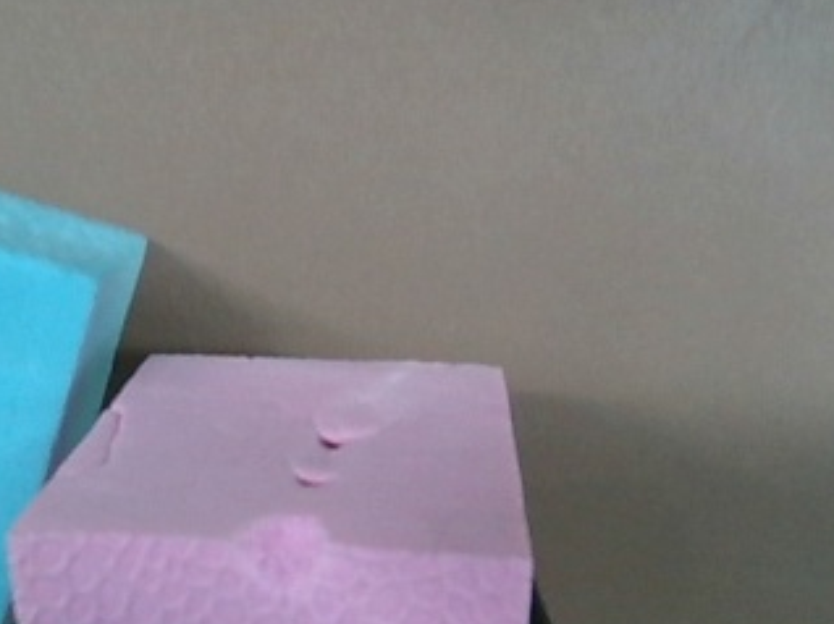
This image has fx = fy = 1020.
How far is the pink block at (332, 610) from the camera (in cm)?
11.8
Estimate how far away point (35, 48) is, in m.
0.21
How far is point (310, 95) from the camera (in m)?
0.21
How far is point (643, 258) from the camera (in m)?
0.22
